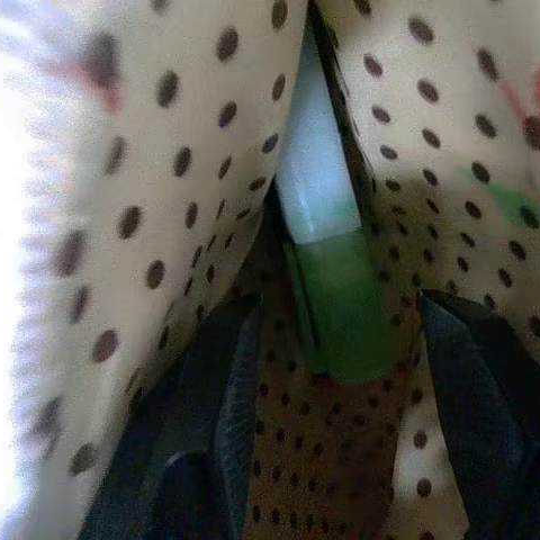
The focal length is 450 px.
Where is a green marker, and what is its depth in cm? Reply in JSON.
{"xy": [333, 287], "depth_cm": 11.9}
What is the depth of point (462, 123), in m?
0.078
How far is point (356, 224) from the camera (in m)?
0.119
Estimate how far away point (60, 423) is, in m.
0.057
